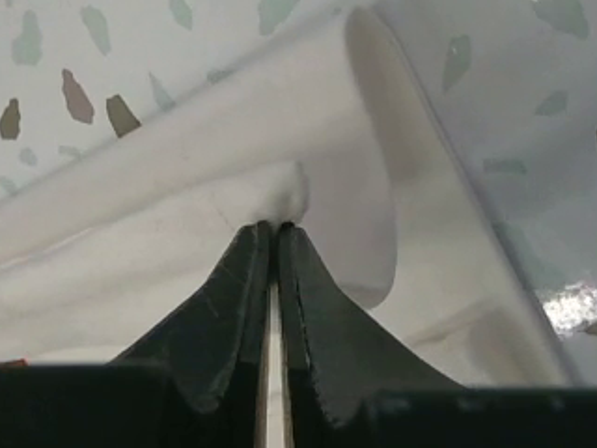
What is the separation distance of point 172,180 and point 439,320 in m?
0.093

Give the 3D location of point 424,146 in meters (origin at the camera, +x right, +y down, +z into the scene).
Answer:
(0.033, -0.020, 0.190)

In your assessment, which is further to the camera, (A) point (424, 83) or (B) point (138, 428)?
(A) point (424, 83)

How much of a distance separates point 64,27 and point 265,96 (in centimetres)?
8.5

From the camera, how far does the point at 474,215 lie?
0.190 metres

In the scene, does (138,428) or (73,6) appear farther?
(73,6)

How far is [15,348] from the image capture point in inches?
11.77

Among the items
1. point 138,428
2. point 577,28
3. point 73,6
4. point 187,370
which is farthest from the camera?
point 73,6

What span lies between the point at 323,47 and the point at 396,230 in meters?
0.054

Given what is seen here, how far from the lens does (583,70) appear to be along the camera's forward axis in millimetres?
164

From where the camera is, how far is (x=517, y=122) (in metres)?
0.176

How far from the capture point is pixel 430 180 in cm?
19.3

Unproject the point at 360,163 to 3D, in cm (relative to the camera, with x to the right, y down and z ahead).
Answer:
(1.7, -1.7, 20.4)

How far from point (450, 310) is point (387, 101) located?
2.31 inches

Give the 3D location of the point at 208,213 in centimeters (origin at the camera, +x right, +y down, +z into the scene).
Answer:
(-2.8, -0.3, 22.4)

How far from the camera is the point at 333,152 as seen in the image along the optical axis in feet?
0.673

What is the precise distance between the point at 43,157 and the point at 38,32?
4.7 centimetres

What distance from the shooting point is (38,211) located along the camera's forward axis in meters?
0.277

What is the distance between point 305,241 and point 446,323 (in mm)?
83

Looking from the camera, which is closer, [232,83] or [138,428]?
[138,428]

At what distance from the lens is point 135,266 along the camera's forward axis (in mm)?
243

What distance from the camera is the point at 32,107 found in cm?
26.5

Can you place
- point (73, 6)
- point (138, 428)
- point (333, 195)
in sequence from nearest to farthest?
point (138, 428)
point (333, 195)
point (73, 6)
